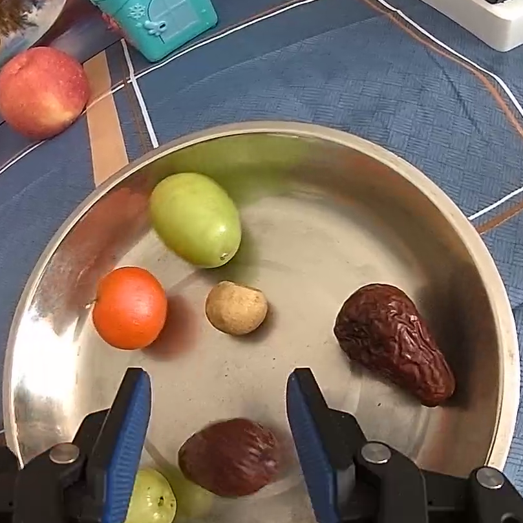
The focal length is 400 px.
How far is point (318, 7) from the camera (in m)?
0.244
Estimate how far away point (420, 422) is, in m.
0.137
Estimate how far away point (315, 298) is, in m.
0.175
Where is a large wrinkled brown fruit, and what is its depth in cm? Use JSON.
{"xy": [379, 328], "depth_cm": 13.2}
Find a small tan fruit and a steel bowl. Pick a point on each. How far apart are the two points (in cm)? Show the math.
Small tan fruit: at (236, 310), depth ≈ 16.5 cm
Steel bowl: at (337, 216), depth ≈ 17.8 cm
Difference in the image plane ≈ 6.4 cm
Depth difference = 17.8 - 16.5 = 1.3 cm
Distance = √(difference in the image plane² + depth difference²) = √(6.4² + 1.3²) = 6.5 cm
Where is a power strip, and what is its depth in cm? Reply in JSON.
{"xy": [505, 24], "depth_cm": 16.2}
